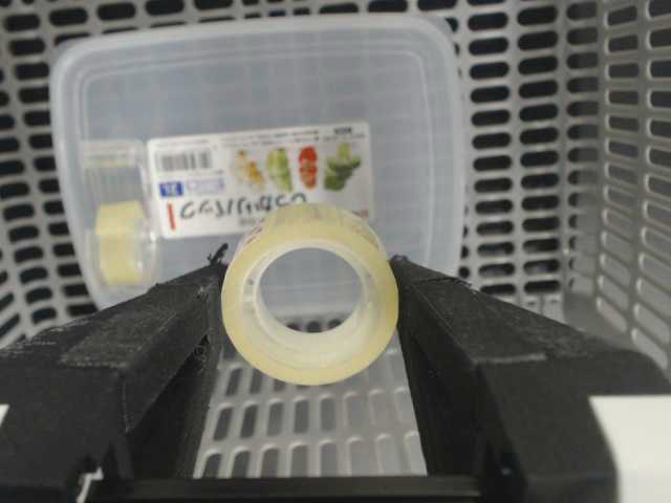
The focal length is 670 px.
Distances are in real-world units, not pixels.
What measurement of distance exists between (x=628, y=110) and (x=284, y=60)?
194 mm

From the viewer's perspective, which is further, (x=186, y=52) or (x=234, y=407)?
(x=234, y=407)

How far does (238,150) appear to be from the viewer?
34.8cm

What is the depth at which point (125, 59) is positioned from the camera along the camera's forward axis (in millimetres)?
336

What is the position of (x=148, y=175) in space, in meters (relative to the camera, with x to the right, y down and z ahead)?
(-0.092, -0.038, 0.350)

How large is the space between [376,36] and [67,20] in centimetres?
19.1

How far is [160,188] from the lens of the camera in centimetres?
35.3

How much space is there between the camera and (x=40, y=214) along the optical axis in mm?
436

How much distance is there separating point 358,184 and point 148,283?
0.395 feet

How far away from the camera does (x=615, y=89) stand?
380 millimetres

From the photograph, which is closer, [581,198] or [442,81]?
[442,81]

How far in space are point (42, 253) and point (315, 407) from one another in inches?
8.32

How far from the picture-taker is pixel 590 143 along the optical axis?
41.2 centimetres

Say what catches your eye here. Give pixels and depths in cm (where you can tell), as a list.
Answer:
- clear box [262, 127]
- cellophane tape [309, 292]: 36.9 cm

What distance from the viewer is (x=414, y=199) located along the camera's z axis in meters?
0.35

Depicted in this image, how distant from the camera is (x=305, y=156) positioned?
13.70 inches

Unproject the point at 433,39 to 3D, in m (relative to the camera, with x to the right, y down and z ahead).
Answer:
(0.055, -0.104, 0.332)
